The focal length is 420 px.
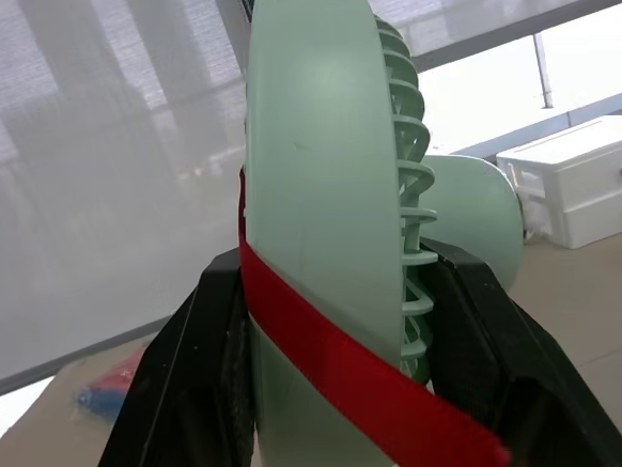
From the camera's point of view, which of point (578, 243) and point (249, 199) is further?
point (578, 243)

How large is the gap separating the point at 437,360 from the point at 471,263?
0.058 ft

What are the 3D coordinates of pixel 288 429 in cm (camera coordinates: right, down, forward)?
(-0.4, 3.2, 6.9)

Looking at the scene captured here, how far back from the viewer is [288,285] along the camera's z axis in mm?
62

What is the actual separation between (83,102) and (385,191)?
0.709 m

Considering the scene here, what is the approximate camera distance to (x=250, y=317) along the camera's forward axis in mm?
67

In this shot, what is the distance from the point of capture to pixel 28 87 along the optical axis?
625mm

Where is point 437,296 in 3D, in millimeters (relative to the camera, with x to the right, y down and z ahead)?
(22, 11, 72)

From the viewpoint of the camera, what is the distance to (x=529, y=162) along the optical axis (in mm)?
480

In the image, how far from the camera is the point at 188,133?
67.9 centimetres

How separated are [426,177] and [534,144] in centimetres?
56.4

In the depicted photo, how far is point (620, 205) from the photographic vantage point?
459 millimetres

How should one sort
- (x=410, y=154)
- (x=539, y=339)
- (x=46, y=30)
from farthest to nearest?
(x=46, y=30)
(x=410, y=154)
(x=539, y=339)

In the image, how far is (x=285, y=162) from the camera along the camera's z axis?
6.6cm

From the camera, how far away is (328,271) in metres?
0.063

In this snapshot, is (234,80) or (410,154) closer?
(410,154)

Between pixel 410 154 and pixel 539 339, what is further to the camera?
pixel 410 154

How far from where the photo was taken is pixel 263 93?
7.0cm

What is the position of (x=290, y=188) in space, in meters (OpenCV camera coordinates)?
(-0.003, -0.007, 0.065)

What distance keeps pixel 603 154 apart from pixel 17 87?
790mm

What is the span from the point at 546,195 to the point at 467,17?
1.405 ft

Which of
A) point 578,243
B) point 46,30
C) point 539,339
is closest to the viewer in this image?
point 539,339
